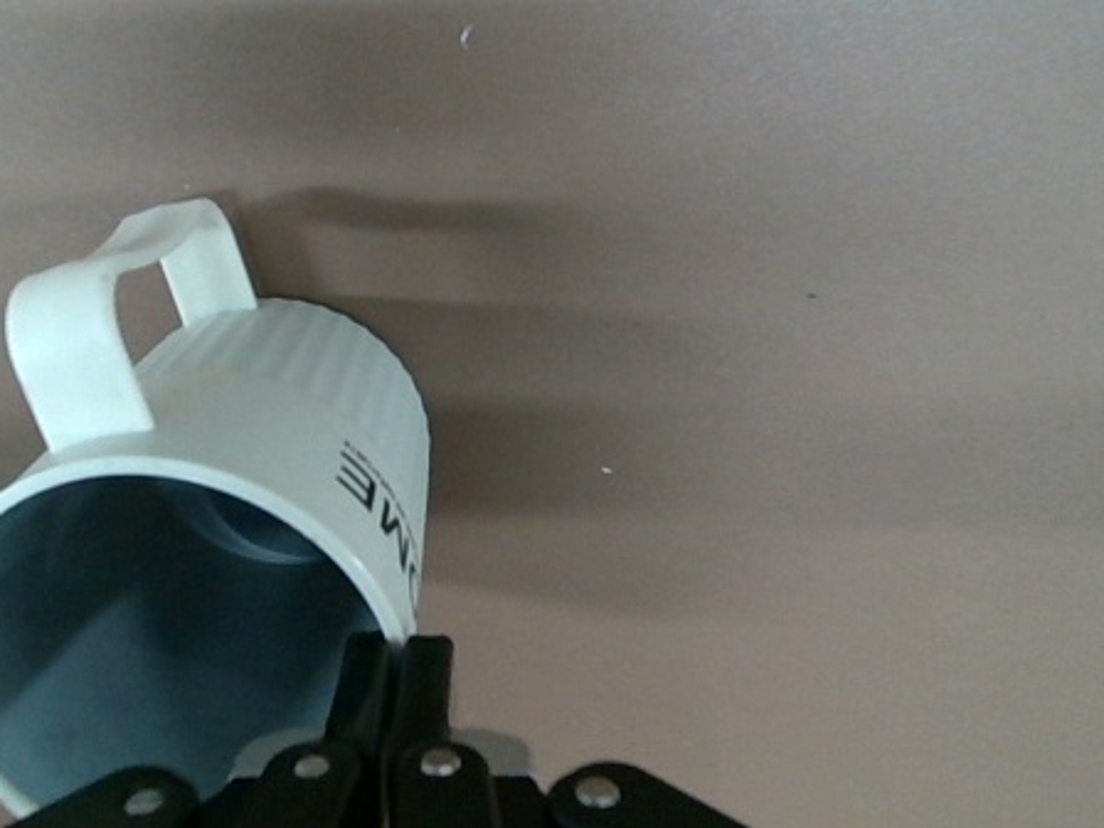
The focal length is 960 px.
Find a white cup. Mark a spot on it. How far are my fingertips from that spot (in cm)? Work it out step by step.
Where the fingertips would meet: at (401, 683), depth ≈ 16.4 cm
White cup: at (154, 602), depth ≈ 21.8 cm
Forward = object depth - fingertip depth = 21.8 - 16.4 = 5.4 cm
Right of the fingertips ≈ -6.0 cm
Down from the fingertips ≈ 0.1 cm
Straight-line distance = √(forward² + right² + down²) = √(5.4² + (-6.0)² + 0.1²) = 8.1 cm
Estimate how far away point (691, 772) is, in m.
0.276
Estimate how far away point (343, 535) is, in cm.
15.3
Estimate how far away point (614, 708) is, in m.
0.270
